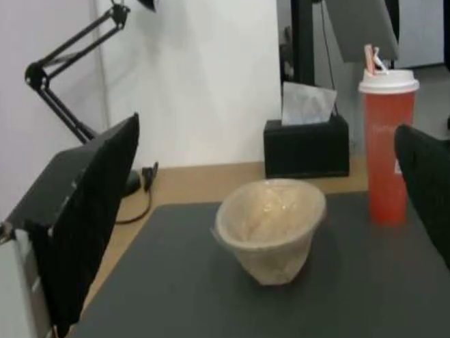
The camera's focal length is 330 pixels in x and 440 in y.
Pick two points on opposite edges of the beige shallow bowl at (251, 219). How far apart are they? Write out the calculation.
Real size ≈ 14.0 cm
Edges: (220, 206), (310, 244)
Size in the image = √((310 − 220)² + (244 − 206)²) = 98 px
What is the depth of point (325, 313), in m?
0.388
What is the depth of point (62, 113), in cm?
82.7
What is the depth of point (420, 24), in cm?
267.6
